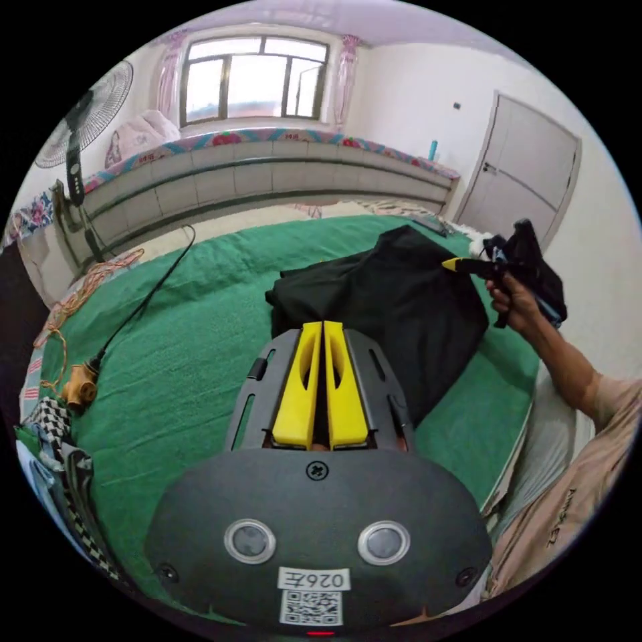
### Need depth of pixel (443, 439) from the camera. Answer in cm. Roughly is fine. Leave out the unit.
21

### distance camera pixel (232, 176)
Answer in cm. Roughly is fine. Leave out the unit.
82

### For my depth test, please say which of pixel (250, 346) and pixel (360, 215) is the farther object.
pixel (360, 215)

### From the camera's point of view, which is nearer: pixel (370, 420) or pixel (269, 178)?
pixel (370, 420)

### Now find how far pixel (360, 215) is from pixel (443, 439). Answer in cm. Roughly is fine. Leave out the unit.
74

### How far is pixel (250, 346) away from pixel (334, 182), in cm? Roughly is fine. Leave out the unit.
145

